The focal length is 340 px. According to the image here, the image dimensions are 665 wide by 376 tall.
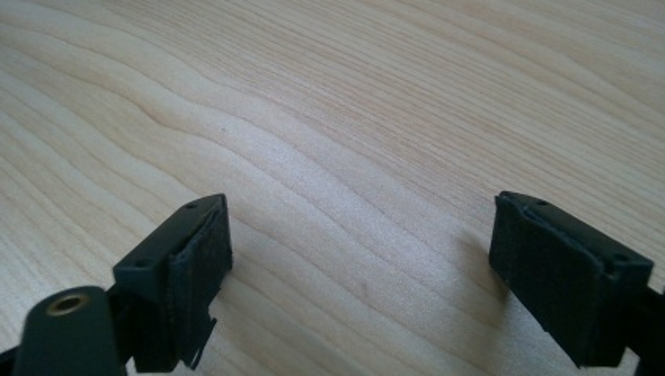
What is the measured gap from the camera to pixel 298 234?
0.350 feet

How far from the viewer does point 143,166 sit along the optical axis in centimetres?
11.7

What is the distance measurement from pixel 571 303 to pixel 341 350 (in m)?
0.055

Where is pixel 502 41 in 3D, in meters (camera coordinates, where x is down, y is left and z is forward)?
(-0.066, -0.076, 0.152)

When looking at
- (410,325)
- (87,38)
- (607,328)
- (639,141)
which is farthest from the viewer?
(87,38)

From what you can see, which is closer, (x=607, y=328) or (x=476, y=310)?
(x=607, y=328)

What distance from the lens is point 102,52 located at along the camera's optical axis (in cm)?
14.6

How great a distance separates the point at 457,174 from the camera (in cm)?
11.8

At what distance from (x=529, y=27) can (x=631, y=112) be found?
0.187ft

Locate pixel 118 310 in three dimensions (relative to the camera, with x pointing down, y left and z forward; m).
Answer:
(0.021, 0.037, 0.059)

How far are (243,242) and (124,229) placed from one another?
38 millimetres

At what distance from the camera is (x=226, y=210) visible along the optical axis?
3.42 inches

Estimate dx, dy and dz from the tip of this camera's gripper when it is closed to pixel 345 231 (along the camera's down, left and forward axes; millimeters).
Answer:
(7, 4, -5)

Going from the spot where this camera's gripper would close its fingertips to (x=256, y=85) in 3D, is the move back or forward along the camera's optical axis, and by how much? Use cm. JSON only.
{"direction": "forward", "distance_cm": 2.4}

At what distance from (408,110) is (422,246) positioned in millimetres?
55

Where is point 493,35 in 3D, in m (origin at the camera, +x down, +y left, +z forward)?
(-0.069, -0.073, 0.154)

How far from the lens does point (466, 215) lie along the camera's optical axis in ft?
0.363

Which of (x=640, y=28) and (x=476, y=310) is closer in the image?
(x=476, y=310)

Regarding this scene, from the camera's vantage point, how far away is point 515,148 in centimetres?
12.4

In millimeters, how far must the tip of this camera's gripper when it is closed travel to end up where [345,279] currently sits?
24

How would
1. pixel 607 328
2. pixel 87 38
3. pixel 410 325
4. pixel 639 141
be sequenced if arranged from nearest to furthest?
1. pixel 607 328
2. pixel 410 325
3. pixel 639 141
4. pixel 87 38

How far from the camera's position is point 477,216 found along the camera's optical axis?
110 mm

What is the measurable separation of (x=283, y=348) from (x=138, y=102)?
106 millimetres

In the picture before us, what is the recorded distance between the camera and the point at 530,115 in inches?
5.18

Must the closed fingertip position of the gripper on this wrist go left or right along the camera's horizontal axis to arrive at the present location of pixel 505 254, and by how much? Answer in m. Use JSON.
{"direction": "right", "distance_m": 0.034}

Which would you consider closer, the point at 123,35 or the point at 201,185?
the point at 201,185

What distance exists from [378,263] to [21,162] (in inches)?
5.00
